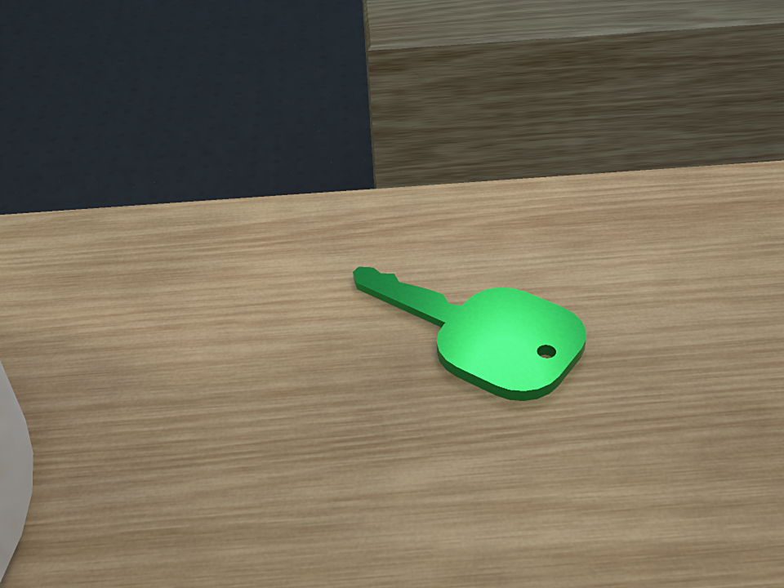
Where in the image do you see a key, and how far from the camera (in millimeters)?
[492, 335], 208 millimeters

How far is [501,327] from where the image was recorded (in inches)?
8.27

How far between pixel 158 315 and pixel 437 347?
0.06m

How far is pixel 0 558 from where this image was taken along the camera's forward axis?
0.17 meters

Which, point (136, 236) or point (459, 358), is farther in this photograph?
point (136, 236)

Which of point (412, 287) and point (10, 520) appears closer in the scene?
point (10, 520)

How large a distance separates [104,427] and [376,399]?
0.06 m

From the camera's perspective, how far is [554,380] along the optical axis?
19.8cm

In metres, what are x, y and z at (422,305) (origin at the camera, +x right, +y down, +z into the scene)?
(0.007, 0.002, 0.217)

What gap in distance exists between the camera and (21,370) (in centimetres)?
21.1

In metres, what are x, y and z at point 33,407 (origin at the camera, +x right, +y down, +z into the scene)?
(-0.073, 0.023, 0.202)

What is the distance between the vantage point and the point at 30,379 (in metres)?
0.21

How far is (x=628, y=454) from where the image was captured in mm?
187

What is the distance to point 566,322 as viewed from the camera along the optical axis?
0.21m

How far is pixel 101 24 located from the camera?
7.736ft

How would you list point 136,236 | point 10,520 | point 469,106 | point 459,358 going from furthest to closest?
point 469,106, point 136,236, point 459,358, point 10,520

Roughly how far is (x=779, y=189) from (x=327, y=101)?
1.84 meters
